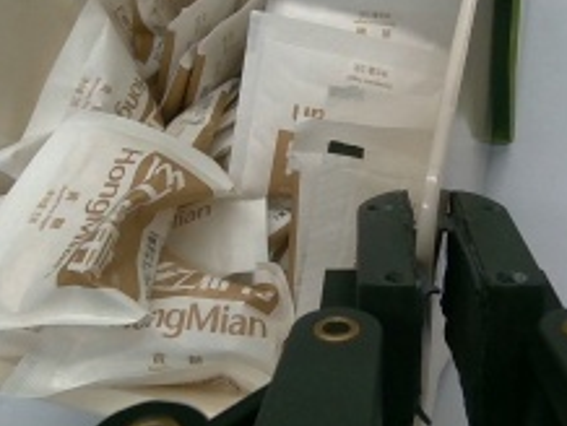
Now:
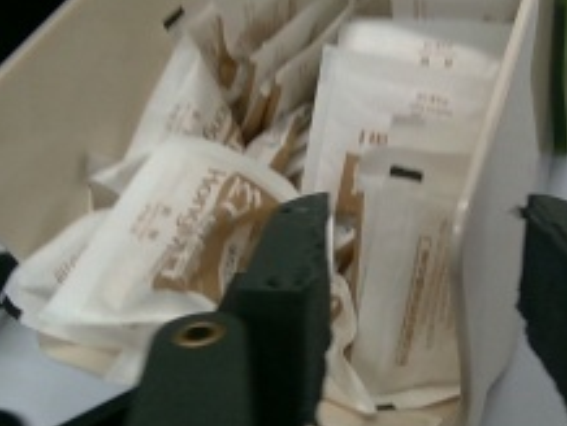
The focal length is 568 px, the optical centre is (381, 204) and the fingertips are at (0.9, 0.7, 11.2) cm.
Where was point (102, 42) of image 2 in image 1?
out of view
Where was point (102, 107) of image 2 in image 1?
out of view
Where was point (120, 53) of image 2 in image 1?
[13, 18]
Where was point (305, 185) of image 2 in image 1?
[234, 165]
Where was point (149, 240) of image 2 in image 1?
[53, 229]
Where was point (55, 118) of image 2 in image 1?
out of view
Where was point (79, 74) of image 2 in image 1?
out of view
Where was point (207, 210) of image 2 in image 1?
[121, 193]
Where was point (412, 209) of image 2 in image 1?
[353, 187]
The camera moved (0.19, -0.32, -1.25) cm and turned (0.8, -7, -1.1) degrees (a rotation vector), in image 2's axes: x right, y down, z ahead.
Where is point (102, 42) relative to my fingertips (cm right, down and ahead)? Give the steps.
Match in image 1: out of view, so can't triangulate
Depth: about 17.3 cm
Right of the camera = (x - centre x) * depth / focal length = (102 - 381) * 17.3 / 568 = -8.5 cm
Down from the camera = (y - centre y) * depth / focal length = (42 - 204) * 17.3 / 568 = -4.9 cm
From the fingertips = (right, down, depth) - fingertips = (-8.5, -4.9, 17.3) - (0.9, 0.7, 11.2) = (-9.4, -5.6, 6.1) cm
Would closing now pinch that exact spot? no
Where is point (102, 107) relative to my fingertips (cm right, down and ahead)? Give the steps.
Match in image 1: out of view, so can't triangulate
Depth: about 17.5 cm
Right of the camera = (x - centre x) * depth / focal length = (102 - 381) * 17.5 / 568 = -8.6 cm
Down from the camera = (y - centre y) * depth / focal length = (107 - 204) * 17.5 / 568 = -3.0 cm
From the fingertips = (right, down, depth) - fingertips = (-8.6, -3.0, 17.5) - (0.9, 0.7, 11.2) = (-9.5, -3.7, 6.3) cm
Would closing now pinch that exact spot? no
